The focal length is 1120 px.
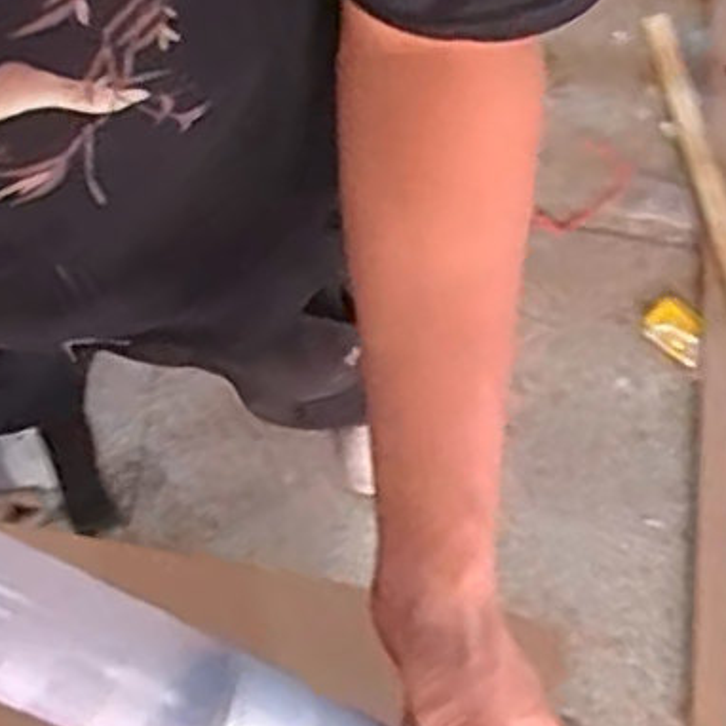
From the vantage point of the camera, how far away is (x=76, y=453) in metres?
0.705

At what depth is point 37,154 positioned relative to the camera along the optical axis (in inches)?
14.07

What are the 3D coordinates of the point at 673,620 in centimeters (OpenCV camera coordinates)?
(40.2, 33.2, 150.2)

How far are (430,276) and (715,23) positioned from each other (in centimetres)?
135.4

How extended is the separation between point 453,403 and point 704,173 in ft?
4.002

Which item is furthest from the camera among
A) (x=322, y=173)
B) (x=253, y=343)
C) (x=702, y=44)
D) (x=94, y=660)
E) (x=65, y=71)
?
(x=702, y=44)

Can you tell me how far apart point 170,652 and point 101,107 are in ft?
0.738

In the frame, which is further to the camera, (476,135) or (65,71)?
(476,135)

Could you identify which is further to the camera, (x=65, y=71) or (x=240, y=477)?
(x=240, y=477)

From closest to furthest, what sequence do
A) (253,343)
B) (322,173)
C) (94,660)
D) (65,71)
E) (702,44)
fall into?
(65,71) < (94,660) < (322,173) < (253,343) < (702,44)

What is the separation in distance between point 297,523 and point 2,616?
1112 millimetres

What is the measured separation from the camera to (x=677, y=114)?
1597 mm

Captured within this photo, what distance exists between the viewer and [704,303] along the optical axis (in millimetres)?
1555

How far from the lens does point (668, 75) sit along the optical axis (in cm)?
161.3

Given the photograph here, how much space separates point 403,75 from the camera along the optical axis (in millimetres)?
446

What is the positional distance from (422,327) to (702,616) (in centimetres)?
115.2

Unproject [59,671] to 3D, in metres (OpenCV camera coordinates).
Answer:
(-0.115, 0.116, 0.430)

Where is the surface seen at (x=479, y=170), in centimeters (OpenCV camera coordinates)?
(4.7, -7.7, 44.7)

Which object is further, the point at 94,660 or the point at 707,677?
the point at 707,677

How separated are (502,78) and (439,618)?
0.220m

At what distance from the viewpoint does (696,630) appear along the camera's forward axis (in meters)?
1.491

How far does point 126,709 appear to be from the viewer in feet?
1.437

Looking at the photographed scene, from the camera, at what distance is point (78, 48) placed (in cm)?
29.8
